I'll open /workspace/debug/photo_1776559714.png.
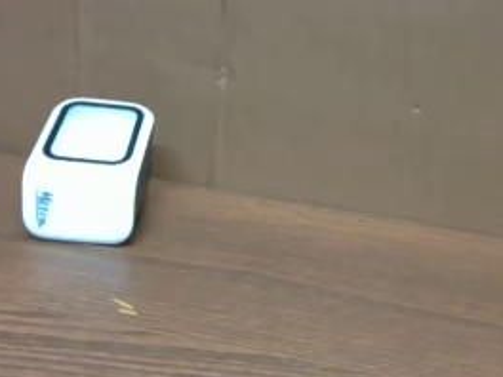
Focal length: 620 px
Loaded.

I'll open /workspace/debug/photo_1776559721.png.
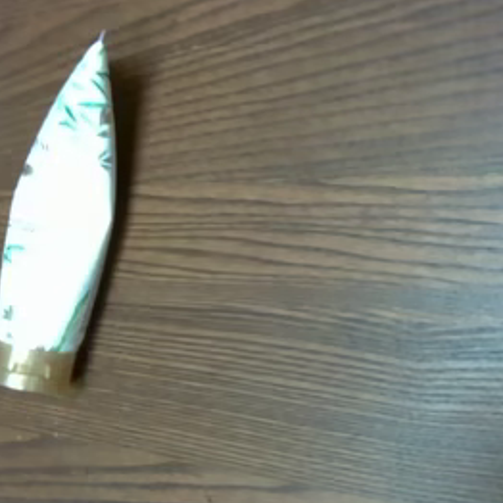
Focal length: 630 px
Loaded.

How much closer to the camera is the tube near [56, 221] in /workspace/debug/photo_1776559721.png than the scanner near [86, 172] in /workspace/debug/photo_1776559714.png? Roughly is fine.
13 cm
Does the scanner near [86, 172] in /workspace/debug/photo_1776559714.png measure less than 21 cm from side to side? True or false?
true
